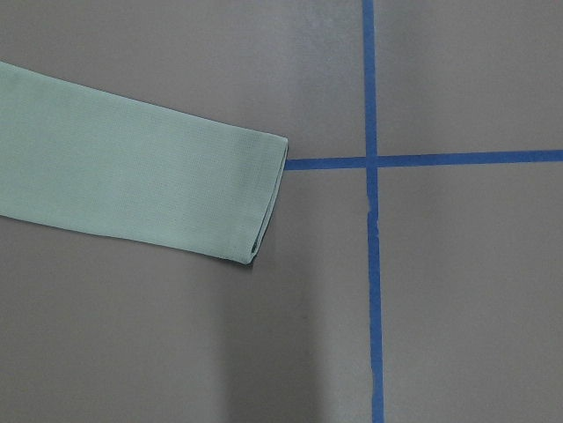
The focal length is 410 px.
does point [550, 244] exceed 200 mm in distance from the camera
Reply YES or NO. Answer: YES.
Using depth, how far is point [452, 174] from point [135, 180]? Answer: 295 mm.
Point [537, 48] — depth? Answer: 358 mm.
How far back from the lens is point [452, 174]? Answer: 359 mm.
